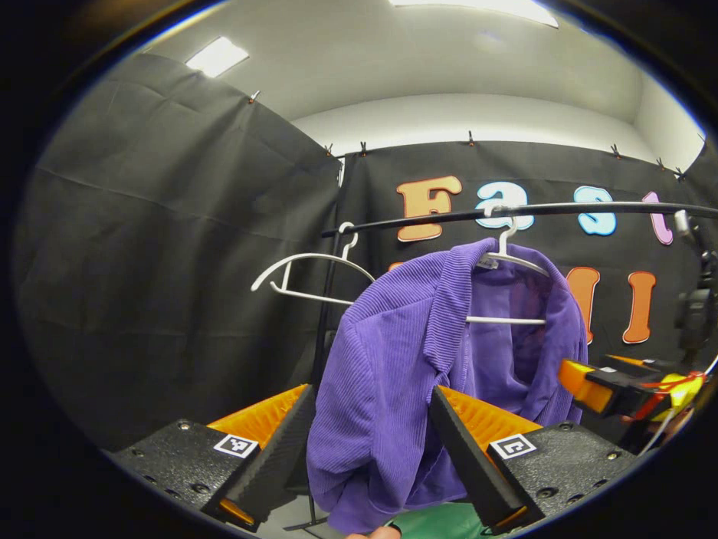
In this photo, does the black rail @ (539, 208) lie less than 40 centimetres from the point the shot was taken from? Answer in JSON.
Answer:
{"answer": true}
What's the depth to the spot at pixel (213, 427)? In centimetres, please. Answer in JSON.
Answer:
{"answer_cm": 7.7}
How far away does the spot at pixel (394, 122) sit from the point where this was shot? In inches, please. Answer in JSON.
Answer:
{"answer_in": 64.5}
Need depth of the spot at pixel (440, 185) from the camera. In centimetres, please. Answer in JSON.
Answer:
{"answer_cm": 94.7}
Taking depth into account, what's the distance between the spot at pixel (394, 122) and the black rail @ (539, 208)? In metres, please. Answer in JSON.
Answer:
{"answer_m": 1.854}
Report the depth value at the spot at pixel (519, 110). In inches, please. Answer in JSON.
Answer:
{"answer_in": 43.9}
